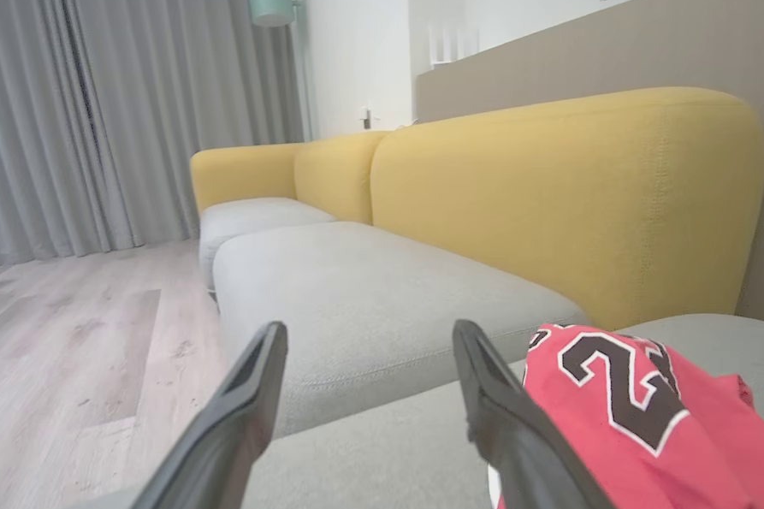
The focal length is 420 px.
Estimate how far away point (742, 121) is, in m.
0.65
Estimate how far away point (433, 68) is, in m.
1.72
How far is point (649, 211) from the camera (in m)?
0.64
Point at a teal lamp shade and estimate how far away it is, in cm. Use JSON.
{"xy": [273, 2], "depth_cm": 260.0}
